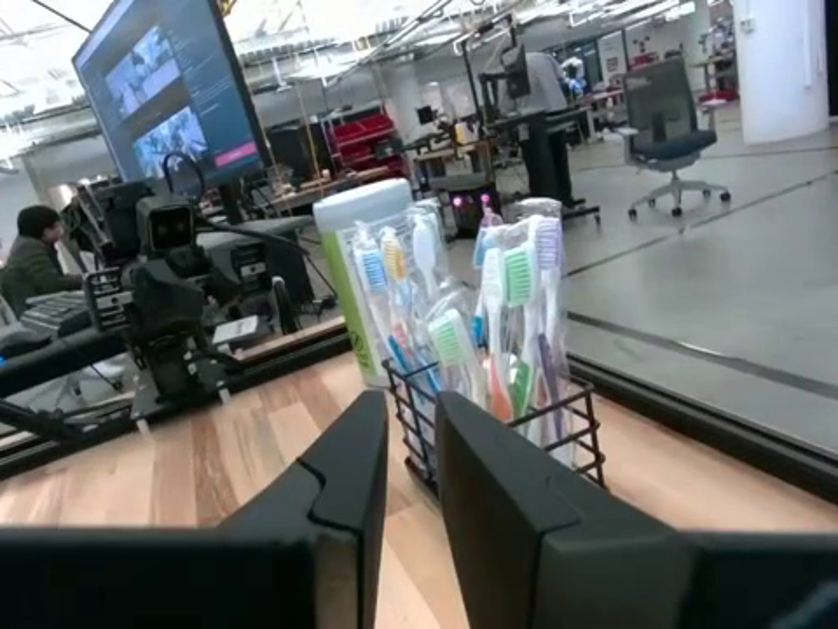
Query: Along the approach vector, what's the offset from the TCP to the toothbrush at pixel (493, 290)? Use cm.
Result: 19.8
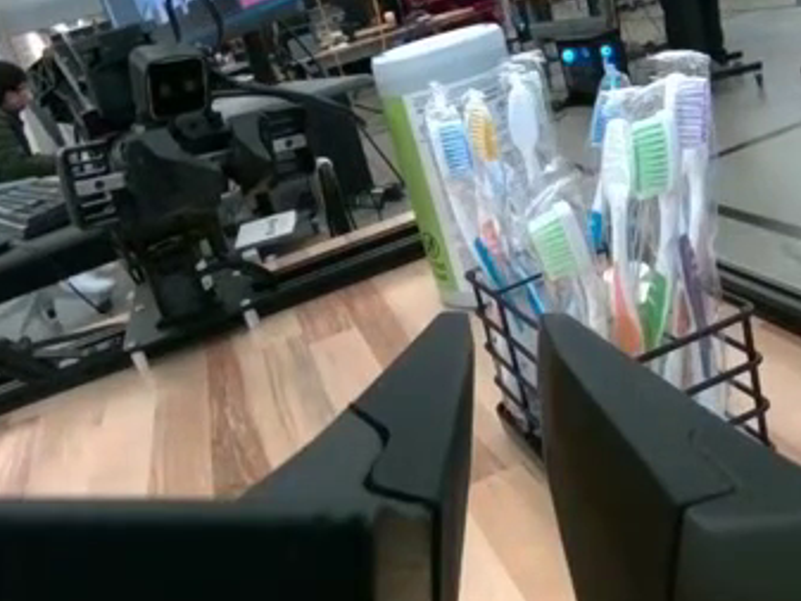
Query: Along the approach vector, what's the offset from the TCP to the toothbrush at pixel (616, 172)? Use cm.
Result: 19.8
